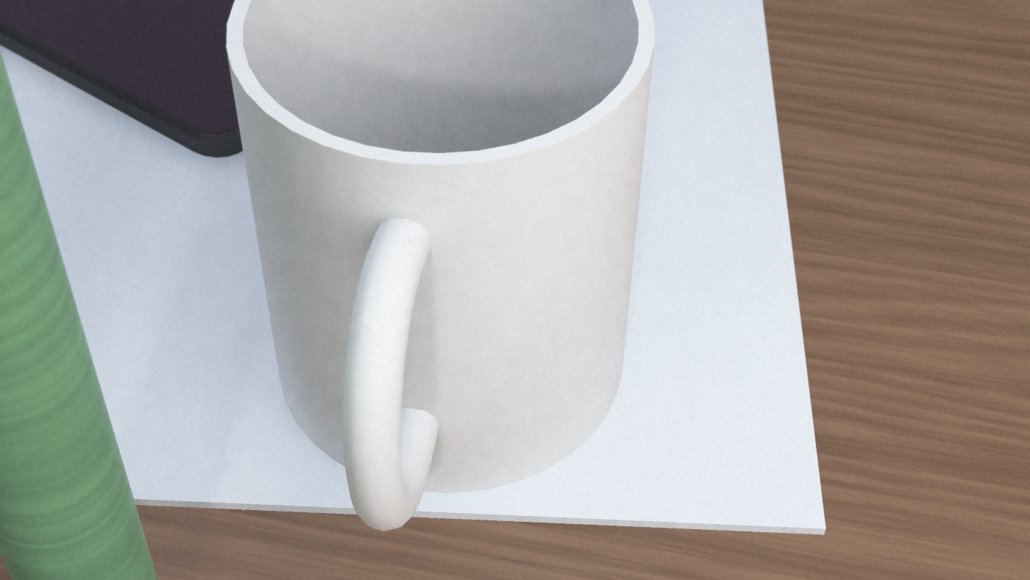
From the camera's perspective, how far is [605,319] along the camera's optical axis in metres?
0.303

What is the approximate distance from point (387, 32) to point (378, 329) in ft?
0.323

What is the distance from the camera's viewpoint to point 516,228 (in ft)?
0.864

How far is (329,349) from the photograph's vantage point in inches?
11.56

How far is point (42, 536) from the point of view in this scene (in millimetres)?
245

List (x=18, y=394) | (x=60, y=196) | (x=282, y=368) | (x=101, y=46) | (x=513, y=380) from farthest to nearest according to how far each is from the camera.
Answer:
(x=101, y=46)
(x=60, y=196)
(x=282, y=368)
(x=513, y=380)
(x=18, y=394)

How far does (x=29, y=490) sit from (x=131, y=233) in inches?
5.63

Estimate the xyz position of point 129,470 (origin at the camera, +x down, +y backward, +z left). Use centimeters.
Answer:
(3.9, -32.0, 8.3)

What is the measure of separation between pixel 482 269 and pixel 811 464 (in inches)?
3.88

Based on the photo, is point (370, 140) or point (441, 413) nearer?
point (441, 413)

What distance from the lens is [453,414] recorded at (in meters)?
0.297

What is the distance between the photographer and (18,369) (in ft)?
0.710

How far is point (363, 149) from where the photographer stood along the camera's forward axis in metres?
0.252

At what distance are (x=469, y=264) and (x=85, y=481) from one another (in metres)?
0.076

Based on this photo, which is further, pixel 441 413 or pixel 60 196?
pixel 60 196

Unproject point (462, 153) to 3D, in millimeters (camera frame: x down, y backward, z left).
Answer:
(-23, -251, 9)

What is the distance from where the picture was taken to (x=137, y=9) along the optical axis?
420 mm
